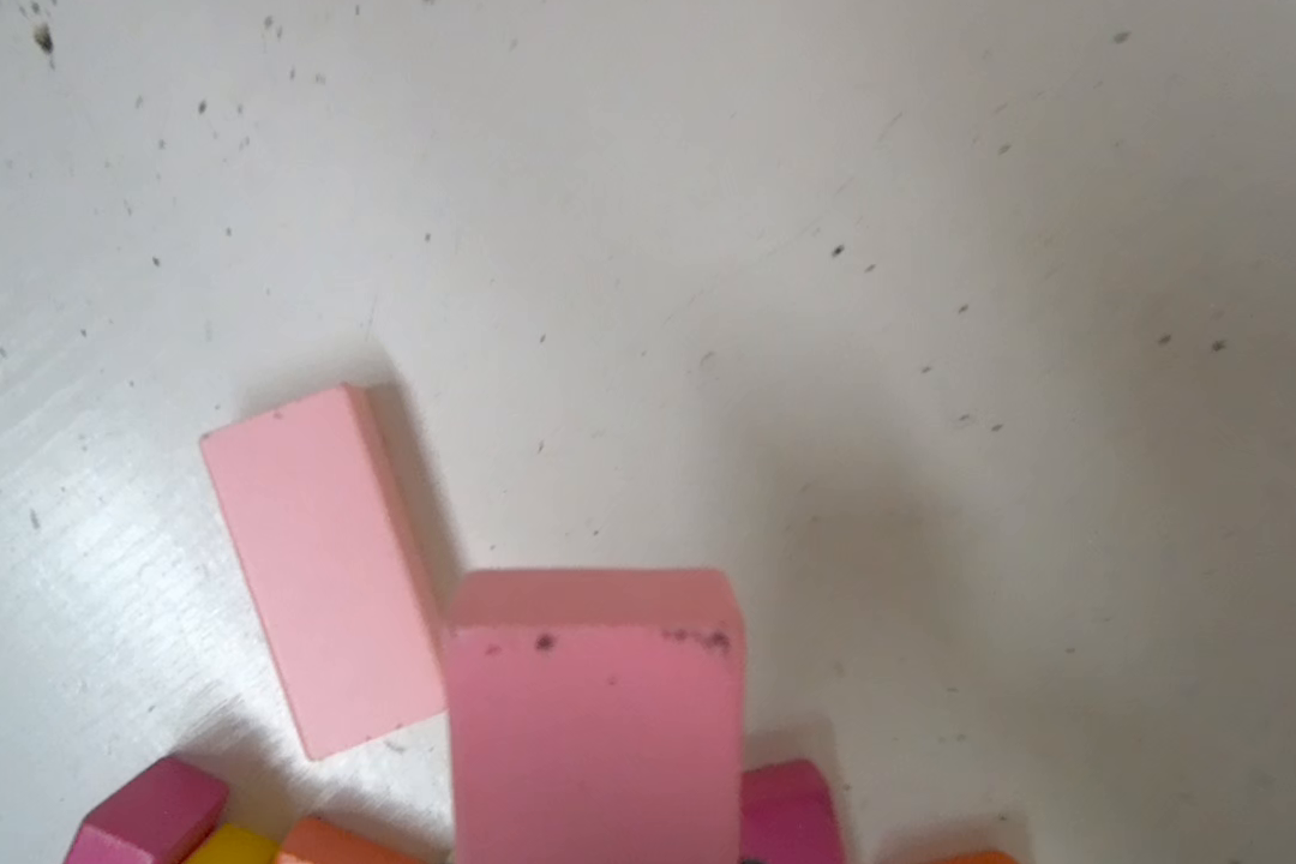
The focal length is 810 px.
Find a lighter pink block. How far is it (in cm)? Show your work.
Position in the image: (323, 565)
Edges: (277, 407), (391, 732)
Size in pixels = √((391 − 277)² + (732 − 407)²) = 344 px
Real size ≈ 6.0 cm
Distance from the camera = focal length × real size / size in pixels = 810 × 6.0 / 344 = 14.1 cm
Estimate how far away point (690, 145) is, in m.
0.166
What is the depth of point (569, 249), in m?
0.164
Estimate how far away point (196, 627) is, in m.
0.160
